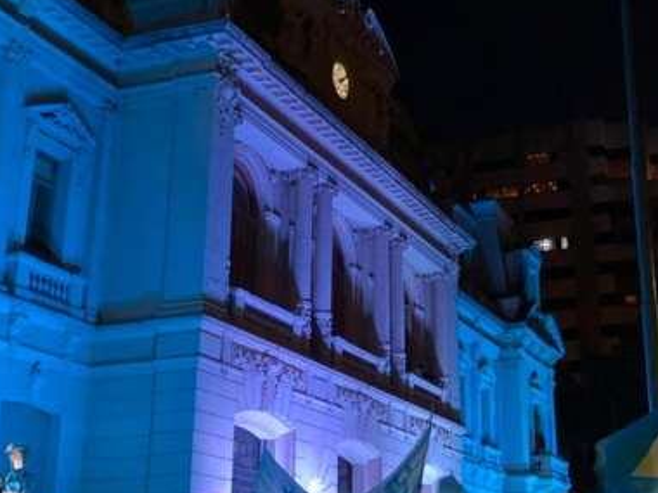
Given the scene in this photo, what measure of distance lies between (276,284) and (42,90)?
654cm

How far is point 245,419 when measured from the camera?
74.6 feet

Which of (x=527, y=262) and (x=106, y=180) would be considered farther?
(x=527, y=262)

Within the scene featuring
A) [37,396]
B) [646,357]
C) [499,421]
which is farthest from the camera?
[499,421]

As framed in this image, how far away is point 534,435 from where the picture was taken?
143 ft

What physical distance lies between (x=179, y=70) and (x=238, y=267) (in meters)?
4.37

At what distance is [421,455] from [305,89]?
42.2ft

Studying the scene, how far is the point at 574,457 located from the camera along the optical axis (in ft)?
190

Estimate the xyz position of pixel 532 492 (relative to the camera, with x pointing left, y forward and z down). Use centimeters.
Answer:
(-716, 4052, 860)

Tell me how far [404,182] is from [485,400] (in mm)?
14194

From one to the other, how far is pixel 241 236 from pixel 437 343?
10501 mm

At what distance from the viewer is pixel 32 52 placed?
20.8m

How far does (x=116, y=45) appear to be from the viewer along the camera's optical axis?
22.5 metres

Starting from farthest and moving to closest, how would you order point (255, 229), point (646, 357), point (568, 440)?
1. point (568, 440)
2. point (255, 229)
3. point (646, 357)

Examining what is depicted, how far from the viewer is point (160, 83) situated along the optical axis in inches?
886

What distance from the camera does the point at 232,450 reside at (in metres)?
21.6

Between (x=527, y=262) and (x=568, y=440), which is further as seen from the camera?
(x=568, y=440)

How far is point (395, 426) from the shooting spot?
91.7ft

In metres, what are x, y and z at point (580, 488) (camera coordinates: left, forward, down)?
(-12.94, 58.98, 12.41)

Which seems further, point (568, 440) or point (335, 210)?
point (568, 440)

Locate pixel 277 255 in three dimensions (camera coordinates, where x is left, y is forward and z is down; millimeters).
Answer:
(1081, 25055, 172)

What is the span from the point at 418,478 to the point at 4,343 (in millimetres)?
9136

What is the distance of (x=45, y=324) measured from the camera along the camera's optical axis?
67.0 ft
